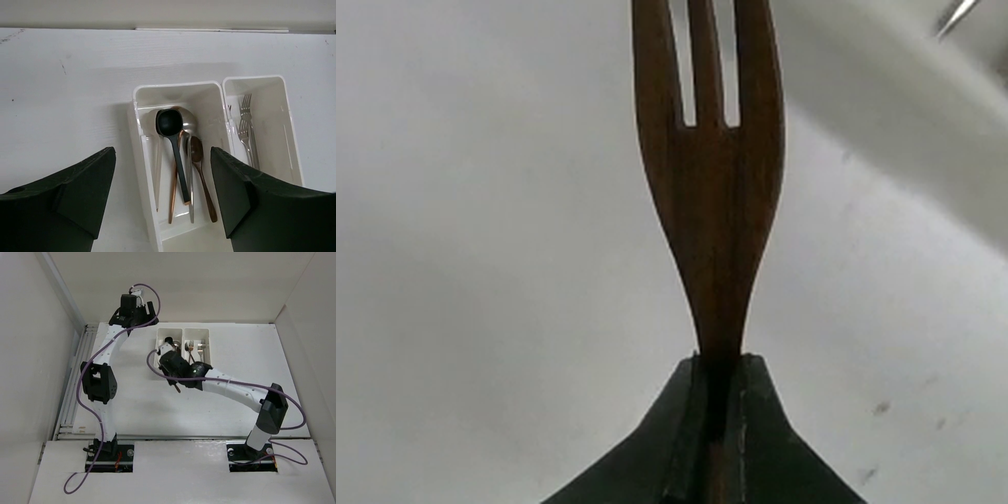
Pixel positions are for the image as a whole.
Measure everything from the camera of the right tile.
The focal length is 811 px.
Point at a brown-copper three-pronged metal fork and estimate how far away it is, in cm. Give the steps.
Position in the image: (706, 166)
Edge pixels: (647, 179), (781, 166)
Apparent size = sqrt((781 - 647)^2 + (179 - 166)^2) = 135 px
Actual size: about 2.2 cm
Depth = focal length * actual size / apparent size = 811 * 2.2 / 135 = 13.2 cm
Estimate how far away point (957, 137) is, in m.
0.308
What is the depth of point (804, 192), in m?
0.305
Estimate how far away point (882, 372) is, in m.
0.313
